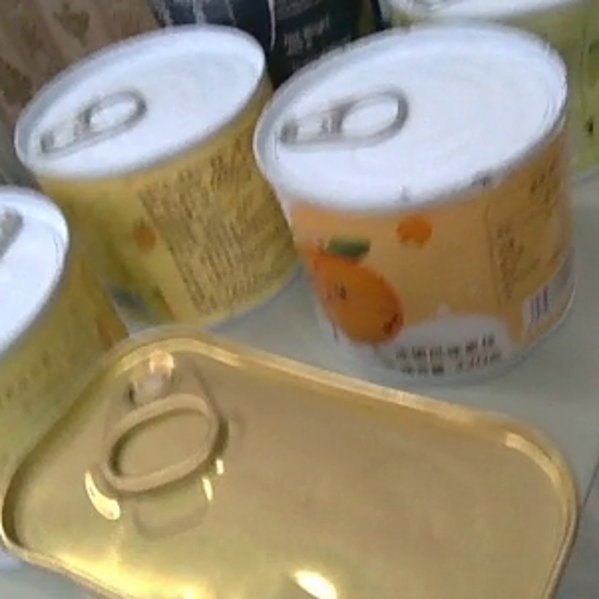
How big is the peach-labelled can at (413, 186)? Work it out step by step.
Physical size: about 9.3 cm
Edge pixels: (407, 27), (422, 377)
Size in pixels = sqrt((422 - 407)^2 + (377 - 27)^2) = 350 px
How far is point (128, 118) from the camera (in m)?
0.216
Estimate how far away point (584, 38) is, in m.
0.214
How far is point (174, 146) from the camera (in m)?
0.197
